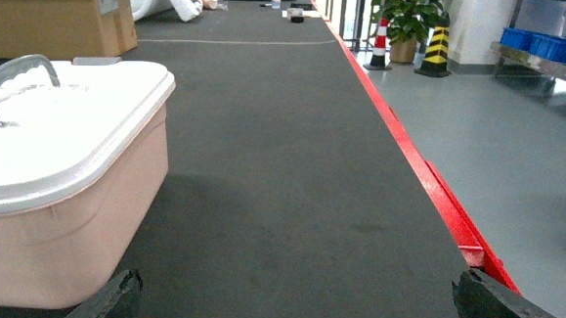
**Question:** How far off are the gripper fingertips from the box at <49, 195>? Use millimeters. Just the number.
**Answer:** 226

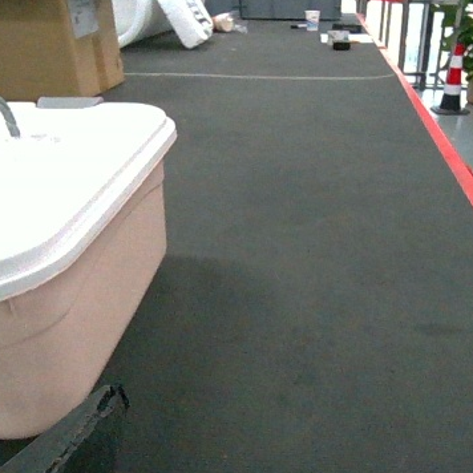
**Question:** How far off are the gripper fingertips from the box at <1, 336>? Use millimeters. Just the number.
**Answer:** 255

